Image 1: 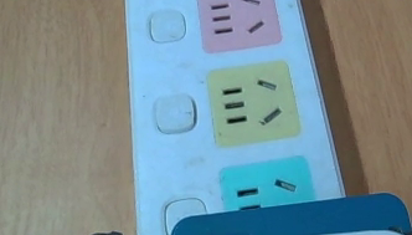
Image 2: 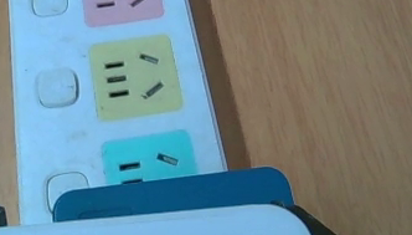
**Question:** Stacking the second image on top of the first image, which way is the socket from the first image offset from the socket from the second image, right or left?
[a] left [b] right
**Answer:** [b]

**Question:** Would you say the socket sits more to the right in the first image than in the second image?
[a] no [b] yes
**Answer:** [b]

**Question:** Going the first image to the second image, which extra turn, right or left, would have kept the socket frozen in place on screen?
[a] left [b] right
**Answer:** [a]

